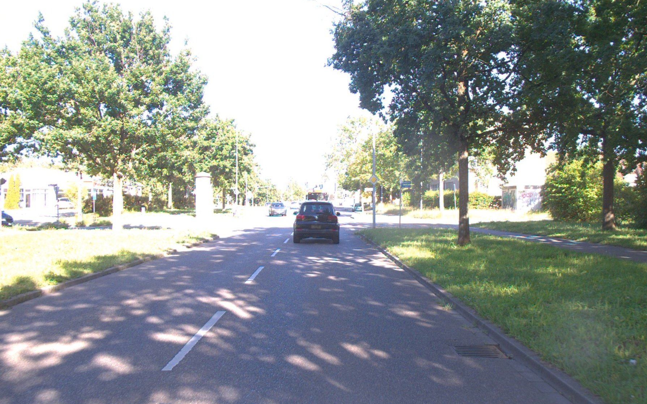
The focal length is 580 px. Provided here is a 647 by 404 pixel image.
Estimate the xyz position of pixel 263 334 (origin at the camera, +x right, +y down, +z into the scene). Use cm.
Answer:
(-72, 153, 705)

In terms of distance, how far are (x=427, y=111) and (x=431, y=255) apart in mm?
6092

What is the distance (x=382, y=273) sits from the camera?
13.4 m

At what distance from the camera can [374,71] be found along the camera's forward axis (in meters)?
17.7

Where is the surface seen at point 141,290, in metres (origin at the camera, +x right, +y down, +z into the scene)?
(-3.33, 1.55, 10.77)

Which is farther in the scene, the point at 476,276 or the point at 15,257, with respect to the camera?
the point at 15,257

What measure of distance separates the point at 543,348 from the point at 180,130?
24.4 m

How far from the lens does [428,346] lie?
6.50m

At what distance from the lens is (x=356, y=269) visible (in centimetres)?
1413

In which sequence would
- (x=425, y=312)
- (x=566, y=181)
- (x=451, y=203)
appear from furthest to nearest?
1. (x=451, y=203)
2. (x=566, y=181)
3. (x=425, y=312)

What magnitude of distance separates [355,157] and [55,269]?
50882mm

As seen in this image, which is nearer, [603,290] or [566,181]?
[603,290]

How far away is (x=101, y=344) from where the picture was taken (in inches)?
260

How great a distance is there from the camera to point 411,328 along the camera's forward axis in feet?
24.1

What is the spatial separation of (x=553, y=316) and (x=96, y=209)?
5427cm

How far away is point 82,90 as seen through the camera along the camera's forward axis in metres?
24.9

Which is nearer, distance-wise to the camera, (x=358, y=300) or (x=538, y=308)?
(x=538, y=308)

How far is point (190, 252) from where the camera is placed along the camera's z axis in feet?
64.5

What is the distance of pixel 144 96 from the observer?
2773 centimetres

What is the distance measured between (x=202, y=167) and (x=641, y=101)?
50.7m

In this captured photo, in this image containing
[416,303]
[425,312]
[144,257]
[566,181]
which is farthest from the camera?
[566,181]

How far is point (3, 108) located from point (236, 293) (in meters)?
25.8

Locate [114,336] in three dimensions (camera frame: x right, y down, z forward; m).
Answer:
(-2.49, 1.53, 6.99)
